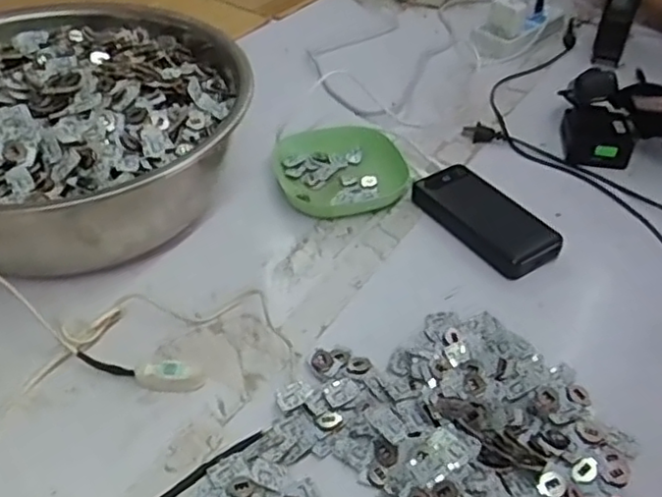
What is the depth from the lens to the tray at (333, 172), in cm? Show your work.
Edges: (273, 170), (409, 170)
True size parallel to the image plane ~ 15.3 cm
Apparent size = 409 - 273 = 136 px
Focal length ~ 660 px
Depth = focal length * true size / apparent size = 660 * 15.3 / 136 = 74.2 cm
